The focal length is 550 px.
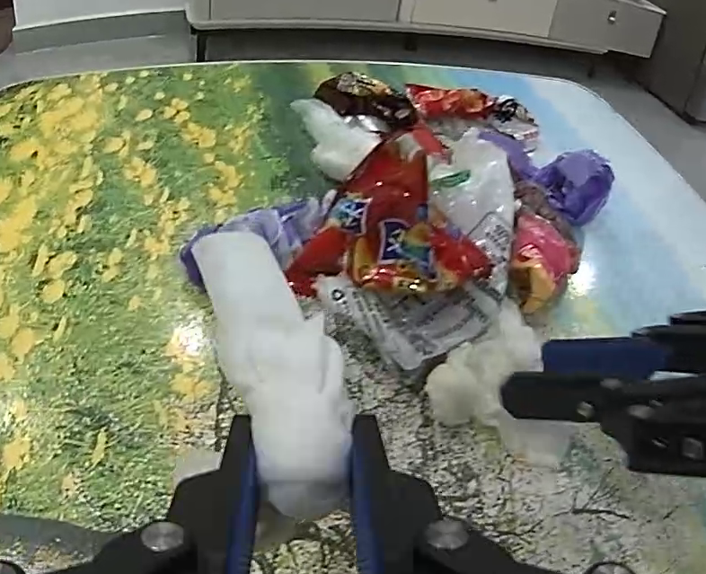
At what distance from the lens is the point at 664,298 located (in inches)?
11.85

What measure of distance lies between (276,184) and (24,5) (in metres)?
1.74

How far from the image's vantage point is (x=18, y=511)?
0.535 ft

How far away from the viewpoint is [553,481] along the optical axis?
0.681ft

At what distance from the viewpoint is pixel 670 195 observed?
395 millimetres

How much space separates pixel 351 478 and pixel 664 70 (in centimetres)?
242.5

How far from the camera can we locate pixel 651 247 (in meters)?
0.34

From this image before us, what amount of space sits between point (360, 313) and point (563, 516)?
117mm

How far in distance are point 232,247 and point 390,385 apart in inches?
4.40

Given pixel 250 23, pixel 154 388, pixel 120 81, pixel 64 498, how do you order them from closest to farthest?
pixel 64 498 < pixel 154 388 < pixel 120 81 < pixel 250 23

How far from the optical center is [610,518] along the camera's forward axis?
0.645 feet

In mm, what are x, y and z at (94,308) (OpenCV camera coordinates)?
(-119, 10, 237)

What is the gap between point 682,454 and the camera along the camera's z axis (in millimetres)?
129

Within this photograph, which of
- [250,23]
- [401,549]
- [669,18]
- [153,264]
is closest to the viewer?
[401,549]

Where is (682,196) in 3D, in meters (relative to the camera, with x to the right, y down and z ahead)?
(0.276, -0.074, 0.398)

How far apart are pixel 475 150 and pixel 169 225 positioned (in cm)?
16.4

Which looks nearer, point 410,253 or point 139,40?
point 410,253

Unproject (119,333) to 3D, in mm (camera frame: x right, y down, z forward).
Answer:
(-103, 21, 229)

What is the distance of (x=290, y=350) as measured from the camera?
0.413ft

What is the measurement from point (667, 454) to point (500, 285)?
122mm

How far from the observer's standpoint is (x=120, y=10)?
61.39 inches

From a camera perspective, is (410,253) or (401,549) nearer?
(401,549)

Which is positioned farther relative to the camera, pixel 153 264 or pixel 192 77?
pixel 192 77
